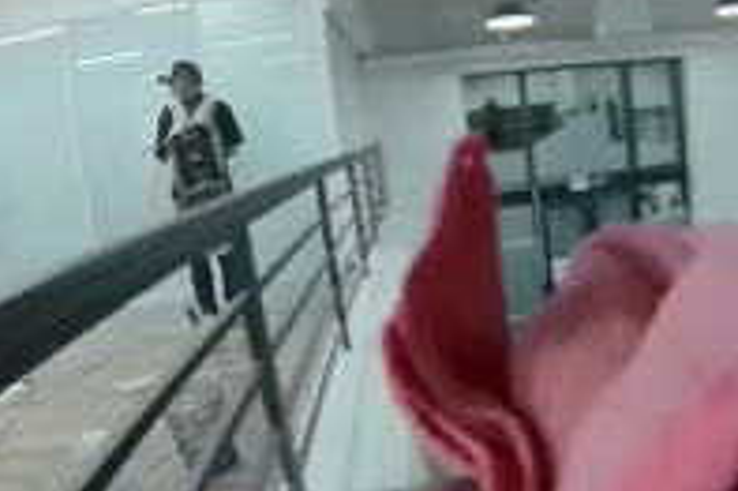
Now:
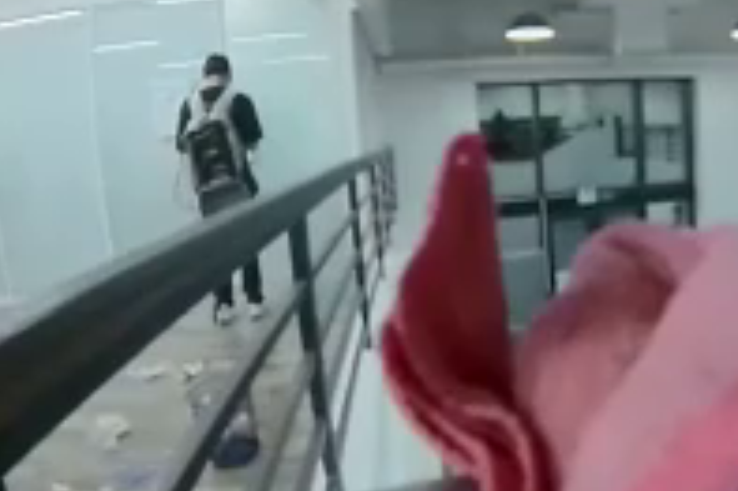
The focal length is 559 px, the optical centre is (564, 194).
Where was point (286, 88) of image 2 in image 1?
[268, 90]
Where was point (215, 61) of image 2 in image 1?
[184, 68]
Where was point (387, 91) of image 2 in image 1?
[371, 88]
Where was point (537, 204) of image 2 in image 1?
[530, 193]
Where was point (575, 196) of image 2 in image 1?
[567, 183]
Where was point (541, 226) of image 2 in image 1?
[535, 215]
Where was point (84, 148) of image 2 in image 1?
[67, 163]
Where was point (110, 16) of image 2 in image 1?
[85, 31]
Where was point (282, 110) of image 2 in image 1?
[264, 113]
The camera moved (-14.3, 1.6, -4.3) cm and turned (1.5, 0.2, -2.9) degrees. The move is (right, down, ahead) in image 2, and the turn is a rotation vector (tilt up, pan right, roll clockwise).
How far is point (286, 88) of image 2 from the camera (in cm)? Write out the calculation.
In image 1: (268, 90)
Lens distortion: too large to triangulate
Depth ≈ 408.1 cm
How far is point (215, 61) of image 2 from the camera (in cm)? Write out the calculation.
In image 1: (184, 68)
Lens distortion: too large to triangulate
Depth ≈ 379.9 cm
